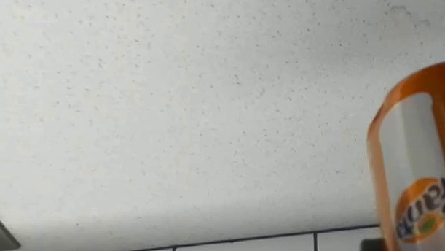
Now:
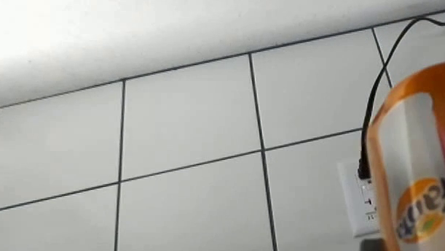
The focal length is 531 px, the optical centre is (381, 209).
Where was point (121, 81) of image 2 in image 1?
[172, 248]
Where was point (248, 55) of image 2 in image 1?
[313, 234]
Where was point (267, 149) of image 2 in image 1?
out of view
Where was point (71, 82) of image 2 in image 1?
[117, 244]
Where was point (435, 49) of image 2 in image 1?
out of view
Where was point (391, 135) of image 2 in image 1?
moved
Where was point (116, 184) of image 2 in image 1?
out of view
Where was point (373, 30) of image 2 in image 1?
out of view
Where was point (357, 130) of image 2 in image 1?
out of view
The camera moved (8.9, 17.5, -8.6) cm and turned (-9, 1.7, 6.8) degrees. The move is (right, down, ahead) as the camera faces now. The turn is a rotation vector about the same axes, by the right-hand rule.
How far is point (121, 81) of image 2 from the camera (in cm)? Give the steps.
Same point in image 1: (172, 248)
Lens distortion: small
With the camera's turn undone = (172, 248) rotated by (9, -1.7, -6.8) degrees = (155, 190)
Shift in y = 190 − 81 = 109 px
Pixels from centre = 190 − 209 = -19 px
Depth = (focal length × move down − pixels from centre × move ahead) / shift = (531 × 17.5 − (-19) × (-8.6)) / 109 = (9292.5 − 163.4) / 109 = 9129.1 / 109 = 83.8 cm
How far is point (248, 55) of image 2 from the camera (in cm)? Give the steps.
Same point in image 1: (313, 234)
Lens distortion: small
With the camera's turn undone = (313, 234) rotated by (9, -1.7, -6.8) degrees = (295, 159)
Shift in y = 159 − 55 = 104 px
Pixels from centre = 159 − 209 = -50 px
Depth = (focal length × move down − pixels from centre × move ahead) / shift = (531 × 17.5 − (-50) × (-8.6)) / 104 = (9292.5 − 430) / 104 = 8862.5 / 104 = 85.2 cm
